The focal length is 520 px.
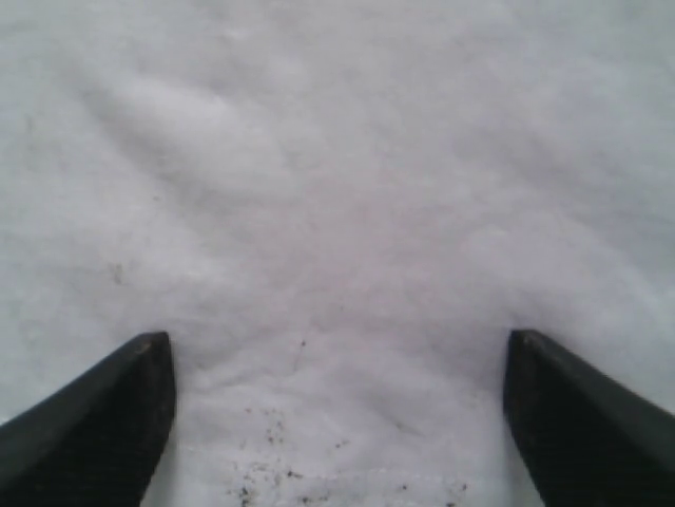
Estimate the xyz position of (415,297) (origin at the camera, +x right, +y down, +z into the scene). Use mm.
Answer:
(18, 15, 118)

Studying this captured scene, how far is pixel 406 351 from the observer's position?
12.0 centimetres

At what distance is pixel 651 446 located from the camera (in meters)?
0.072

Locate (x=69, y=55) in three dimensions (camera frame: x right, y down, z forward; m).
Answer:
(-0.056, -0.036, 0.109)

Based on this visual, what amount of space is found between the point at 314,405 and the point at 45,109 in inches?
3.46

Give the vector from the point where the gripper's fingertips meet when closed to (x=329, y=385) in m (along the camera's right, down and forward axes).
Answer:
(-0.003, 0.004, 0.001)

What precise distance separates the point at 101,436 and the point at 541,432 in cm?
8.1

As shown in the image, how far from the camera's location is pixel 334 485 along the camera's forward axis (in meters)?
0.121

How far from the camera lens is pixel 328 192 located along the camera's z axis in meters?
0.114

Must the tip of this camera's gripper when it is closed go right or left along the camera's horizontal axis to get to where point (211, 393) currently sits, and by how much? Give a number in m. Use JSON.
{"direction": "left", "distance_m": 0.030}

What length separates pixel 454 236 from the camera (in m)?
0.116

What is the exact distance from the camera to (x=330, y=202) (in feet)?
0.375

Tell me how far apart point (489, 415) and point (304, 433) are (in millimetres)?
44

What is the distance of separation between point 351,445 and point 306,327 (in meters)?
0.030

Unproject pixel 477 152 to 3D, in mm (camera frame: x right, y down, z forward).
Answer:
(31, -17, 113)

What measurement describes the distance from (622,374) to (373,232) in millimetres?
65

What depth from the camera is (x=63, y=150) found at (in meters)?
0.113

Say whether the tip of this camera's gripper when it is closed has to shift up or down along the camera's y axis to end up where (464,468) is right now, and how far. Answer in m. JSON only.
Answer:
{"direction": "down", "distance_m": 0.024}

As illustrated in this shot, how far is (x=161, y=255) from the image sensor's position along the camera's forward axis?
11.6 centimetres

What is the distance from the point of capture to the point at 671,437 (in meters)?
0.074

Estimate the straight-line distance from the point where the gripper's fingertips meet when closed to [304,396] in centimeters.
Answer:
1.1

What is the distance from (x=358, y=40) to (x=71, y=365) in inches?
3.82
